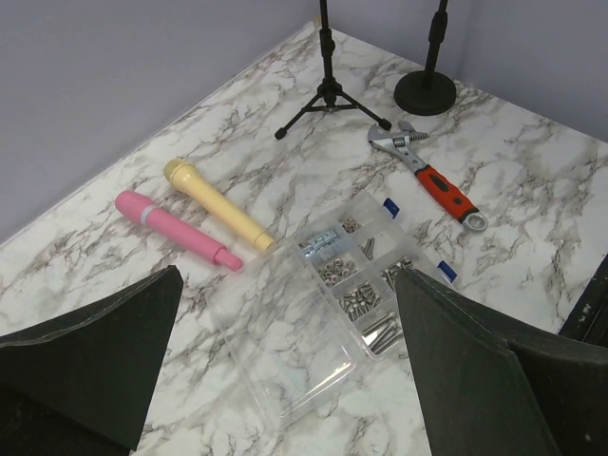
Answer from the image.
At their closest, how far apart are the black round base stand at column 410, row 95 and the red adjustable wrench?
0.028 m

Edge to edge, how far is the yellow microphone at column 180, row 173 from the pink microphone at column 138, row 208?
0.027 m

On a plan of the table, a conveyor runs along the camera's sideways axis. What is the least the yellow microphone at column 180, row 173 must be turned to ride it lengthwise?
44 deg

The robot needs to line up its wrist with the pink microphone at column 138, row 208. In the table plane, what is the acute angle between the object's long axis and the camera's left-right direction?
29 deg

